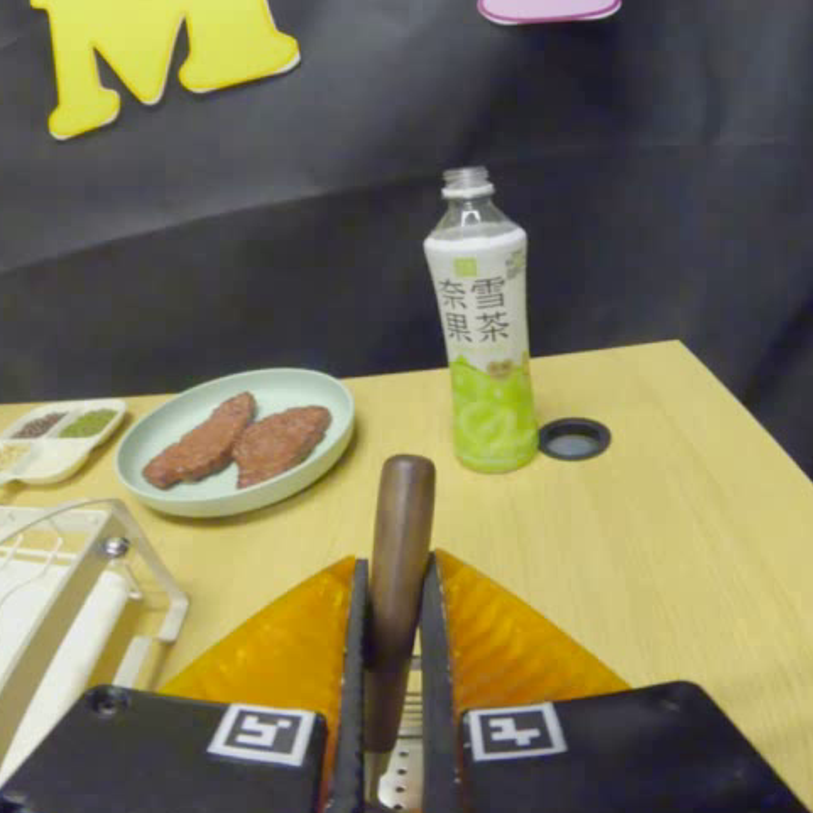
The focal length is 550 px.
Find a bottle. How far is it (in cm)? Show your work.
Pixel: (484, 327)
Edges: (442, 323), (527, 318)
Size in pixels = √((527 - 442)² + (323 - 318)²) = 85 px
True size ≈ 5.0 cm
Depth = focal length × true size / size in pixels = 550 × 5.0 / 85 = 32.4 cm
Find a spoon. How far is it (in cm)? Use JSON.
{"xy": [399, 555], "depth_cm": 12.4}
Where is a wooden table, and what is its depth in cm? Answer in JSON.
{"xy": [737, 572], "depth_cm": 22.9}
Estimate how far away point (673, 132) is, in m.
0.502
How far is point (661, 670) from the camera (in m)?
0.182
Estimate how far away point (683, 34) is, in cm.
45.1
